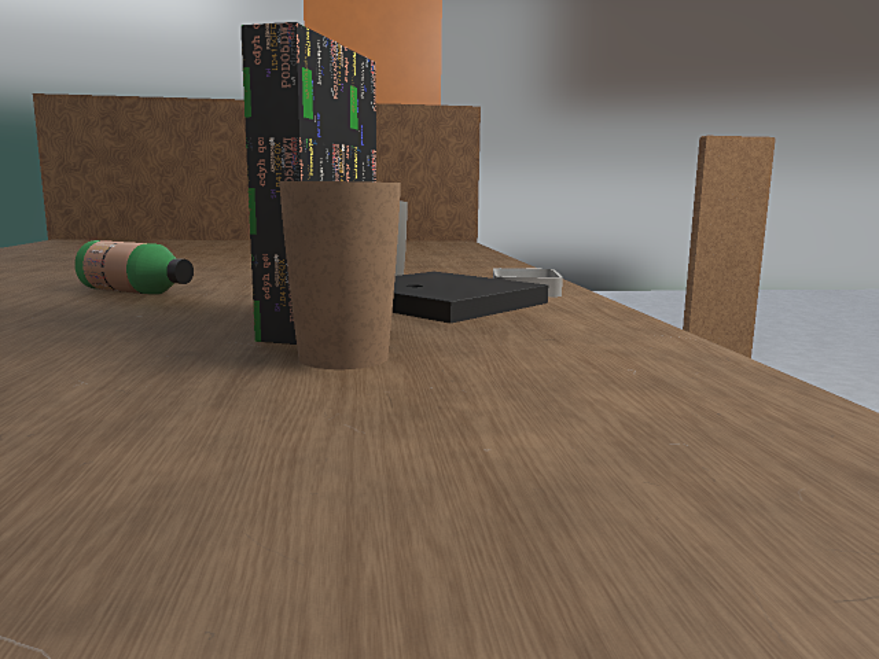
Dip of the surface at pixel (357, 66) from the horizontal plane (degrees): 90
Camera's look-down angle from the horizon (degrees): 12
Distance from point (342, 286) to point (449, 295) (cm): 23.7
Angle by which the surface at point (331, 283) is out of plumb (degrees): 4
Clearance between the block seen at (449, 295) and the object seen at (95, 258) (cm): 17.6
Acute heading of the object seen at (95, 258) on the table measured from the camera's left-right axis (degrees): 24
